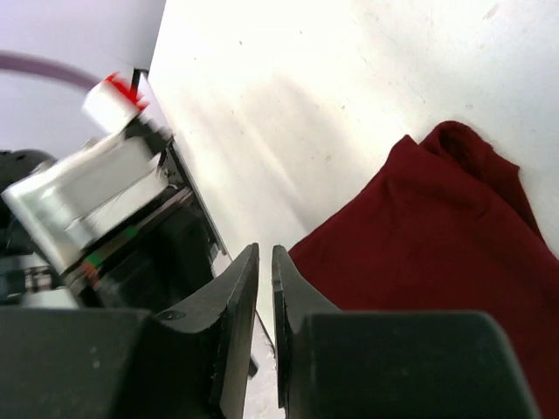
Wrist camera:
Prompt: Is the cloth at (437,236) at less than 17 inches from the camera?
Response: yes

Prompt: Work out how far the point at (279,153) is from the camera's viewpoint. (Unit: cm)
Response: 36 centimeters from the camera.

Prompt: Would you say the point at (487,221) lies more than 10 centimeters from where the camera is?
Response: yes

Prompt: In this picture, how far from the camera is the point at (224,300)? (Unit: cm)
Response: Around 8 centimeters.

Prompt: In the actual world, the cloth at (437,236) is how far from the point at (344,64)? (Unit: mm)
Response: Estimated: 164 millimeters.

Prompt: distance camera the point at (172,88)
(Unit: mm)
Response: The camera is 563 millimeters from the point at (172,88).

